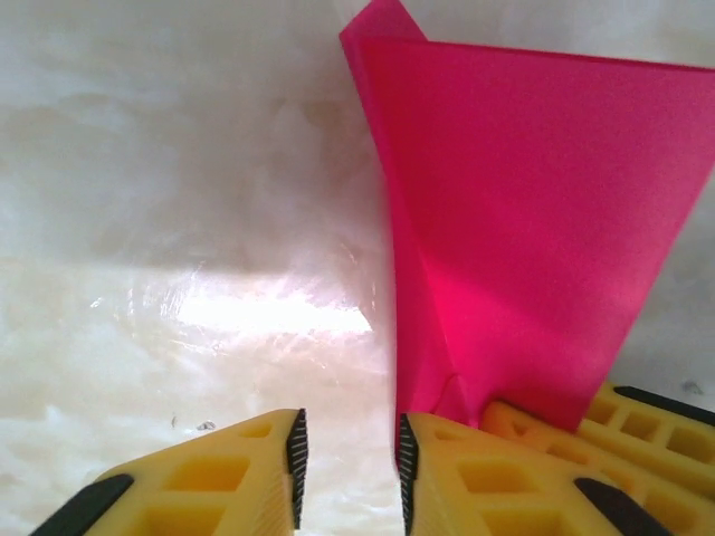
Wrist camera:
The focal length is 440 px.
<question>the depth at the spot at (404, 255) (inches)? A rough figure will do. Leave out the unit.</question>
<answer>5</answer>
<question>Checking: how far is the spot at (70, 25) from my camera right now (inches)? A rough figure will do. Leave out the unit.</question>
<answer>4</answer>
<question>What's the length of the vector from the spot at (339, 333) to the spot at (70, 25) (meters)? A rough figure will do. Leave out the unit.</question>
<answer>0.10</answer>
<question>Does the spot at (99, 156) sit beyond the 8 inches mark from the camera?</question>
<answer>No</answer>
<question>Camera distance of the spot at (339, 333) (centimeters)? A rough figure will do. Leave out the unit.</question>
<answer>13</answer>
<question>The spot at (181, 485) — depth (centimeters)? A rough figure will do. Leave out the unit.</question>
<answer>7</answer>
